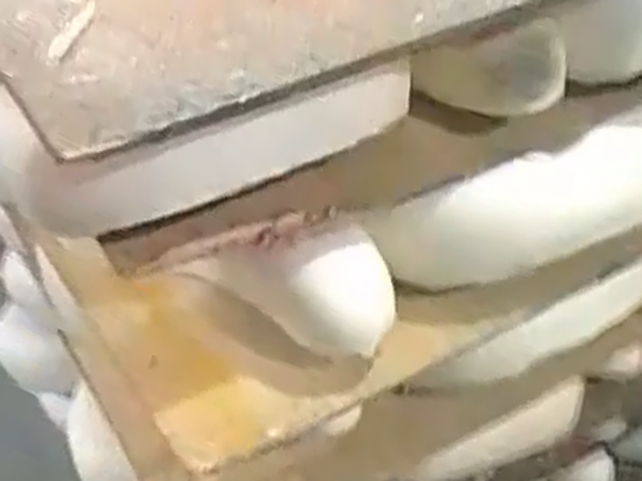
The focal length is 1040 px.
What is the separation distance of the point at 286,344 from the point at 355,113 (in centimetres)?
13.2

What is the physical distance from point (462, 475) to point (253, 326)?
248mm

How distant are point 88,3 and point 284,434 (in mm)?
210

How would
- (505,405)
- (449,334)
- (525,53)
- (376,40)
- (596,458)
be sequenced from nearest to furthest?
(376,40) < (525,53) < (449,334) < (505,405) < (596,458)

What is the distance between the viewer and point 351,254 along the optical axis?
19.10 inches

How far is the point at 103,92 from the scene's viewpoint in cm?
39.9

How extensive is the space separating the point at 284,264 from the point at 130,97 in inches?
4.60

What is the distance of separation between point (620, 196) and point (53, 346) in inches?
20.85

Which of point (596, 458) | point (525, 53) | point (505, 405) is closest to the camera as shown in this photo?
point (525, 53)

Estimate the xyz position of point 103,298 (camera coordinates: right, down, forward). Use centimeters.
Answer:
(-11.3, 3.0, 55.5)

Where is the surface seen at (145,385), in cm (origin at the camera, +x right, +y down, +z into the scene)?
(-8.4, 7.0, 51.1)

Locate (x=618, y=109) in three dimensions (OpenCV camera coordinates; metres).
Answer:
(0.157, -0.069, 0.538)

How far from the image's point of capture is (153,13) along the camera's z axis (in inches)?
17.65

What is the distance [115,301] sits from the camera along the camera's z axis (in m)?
0.552

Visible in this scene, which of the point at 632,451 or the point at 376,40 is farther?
the point at 632,451

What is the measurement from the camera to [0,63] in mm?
420

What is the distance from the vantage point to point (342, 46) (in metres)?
0.409

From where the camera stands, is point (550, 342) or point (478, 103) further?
point (550, 342)

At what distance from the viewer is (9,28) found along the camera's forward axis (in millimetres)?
446

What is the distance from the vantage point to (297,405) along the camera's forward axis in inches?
19.36

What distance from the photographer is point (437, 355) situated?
51.5 centimetres

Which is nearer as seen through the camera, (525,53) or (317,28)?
(317,28)

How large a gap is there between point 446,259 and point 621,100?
13.3 centimetres
